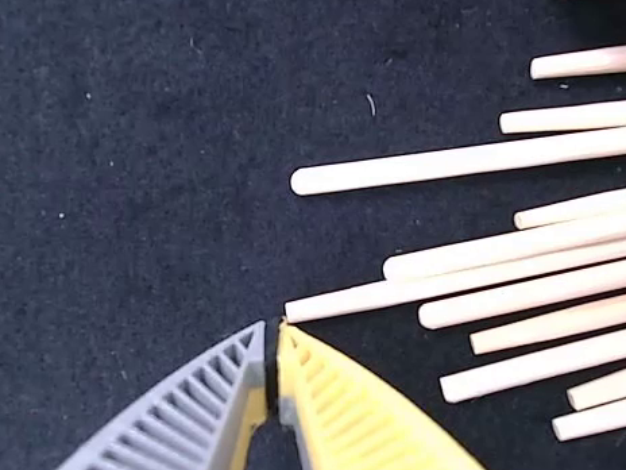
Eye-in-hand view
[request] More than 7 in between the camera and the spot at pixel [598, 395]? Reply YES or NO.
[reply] NO
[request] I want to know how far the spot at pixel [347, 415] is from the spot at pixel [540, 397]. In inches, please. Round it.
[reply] Roughly 2 in in a straight line.
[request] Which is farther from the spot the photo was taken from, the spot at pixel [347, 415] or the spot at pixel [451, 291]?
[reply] It would be the spot at pixel [451, 291].
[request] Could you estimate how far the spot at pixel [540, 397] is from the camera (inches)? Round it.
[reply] That's 5 in.
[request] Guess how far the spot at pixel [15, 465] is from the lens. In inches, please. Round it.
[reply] Roughly 5 in from the viewpoint.
